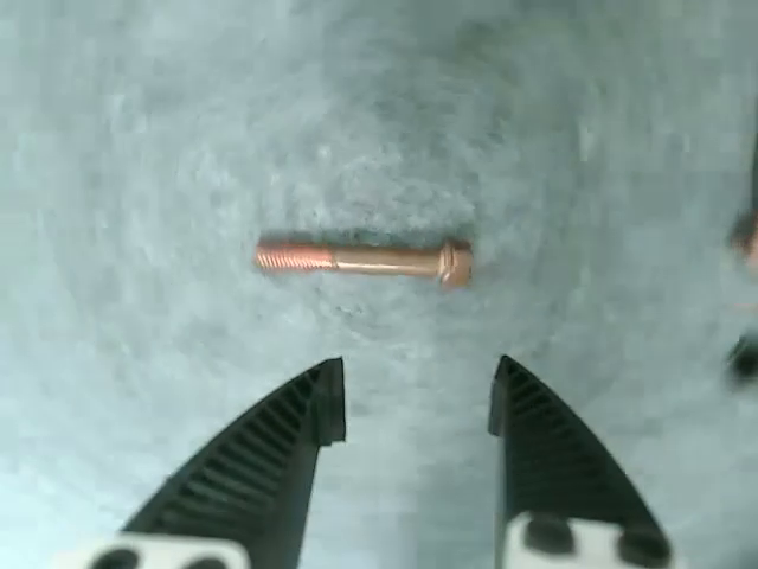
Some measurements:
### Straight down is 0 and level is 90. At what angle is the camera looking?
roughly 24°

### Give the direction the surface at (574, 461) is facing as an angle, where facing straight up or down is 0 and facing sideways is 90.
roughly 84°

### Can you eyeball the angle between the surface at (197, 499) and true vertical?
roughly 5°

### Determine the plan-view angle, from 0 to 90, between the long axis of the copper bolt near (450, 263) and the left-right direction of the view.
roughly 7°

